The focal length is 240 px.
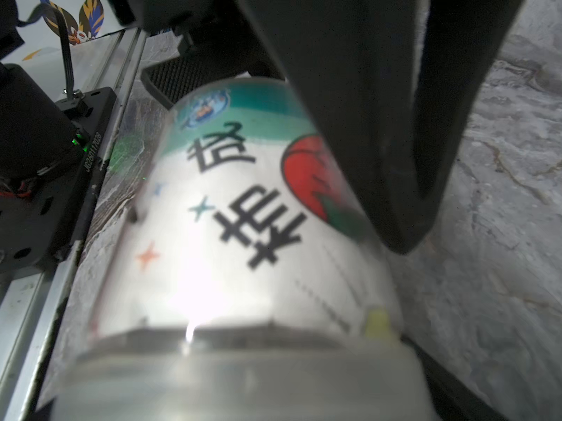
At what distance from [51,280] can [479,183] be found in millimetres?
253

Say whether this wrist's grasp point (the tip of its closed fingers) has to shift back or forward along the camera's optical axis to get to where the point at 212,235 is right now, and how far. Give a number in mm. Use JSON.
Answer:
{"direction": "back", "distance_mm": 44}

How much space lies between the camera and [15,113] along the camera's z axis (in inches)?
5.53

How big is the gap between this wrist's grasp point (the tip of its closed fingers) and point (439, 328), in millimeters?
70

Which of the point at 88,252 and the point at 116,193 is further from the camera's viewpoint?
the point at 116,193

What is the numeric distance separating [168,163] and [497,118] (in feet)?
0.659

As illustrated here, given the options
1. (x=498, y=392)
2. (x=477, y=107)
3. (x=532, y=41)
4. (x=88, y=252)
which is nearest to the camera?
(x=498, y=392)

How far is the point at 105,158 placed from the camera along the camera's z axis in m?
0.188

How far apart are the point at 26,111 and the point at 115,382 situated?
191mm

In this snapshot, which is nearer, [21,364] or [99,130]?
[21,364]

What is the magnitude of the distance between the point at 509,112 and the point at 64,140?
1.023 feet

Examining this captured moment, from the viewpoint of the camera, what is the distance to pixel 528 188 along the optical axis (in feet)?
0.432

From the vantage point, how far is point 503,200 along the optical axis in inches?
5.09

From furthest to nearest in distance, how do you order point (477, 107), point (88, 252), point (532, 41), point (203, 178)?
point (532, 41) > point (477, 107) > point (88, 252) > point (203, 178)

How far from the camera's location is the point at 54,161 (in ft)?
0.533

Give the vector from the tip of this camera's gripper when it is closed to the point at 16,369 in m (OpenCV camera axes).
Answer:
(-0.126, 0.025, 0.015)

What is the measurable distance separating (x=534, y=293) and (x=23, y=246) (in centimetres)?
26.5

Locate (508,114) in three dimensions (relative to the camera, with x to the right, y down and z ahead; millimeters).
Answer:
(147, -58, 160)

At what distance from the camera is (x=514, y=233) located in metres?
0.120

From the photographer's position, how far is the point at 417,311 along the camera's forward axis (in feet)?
0.348

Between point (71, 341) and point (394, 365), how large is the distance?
14.7 centimetres

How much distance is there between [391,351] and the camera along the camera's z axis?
68mm

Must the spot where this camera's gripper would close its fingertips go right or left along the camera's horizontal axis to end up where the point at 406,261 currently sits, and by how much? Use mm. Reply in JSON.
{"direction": "right", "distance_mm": 65}

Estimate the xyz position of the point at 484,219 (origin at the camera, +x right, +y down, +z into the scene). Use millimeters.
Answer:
(102, 4, 125)

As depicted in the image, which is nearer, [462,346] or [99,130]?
[462,346]

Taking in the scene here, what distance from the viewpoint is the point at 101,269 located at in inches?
5.33

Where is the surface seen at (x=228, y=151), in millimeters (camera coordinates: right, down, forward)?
(-14, -15, 62)
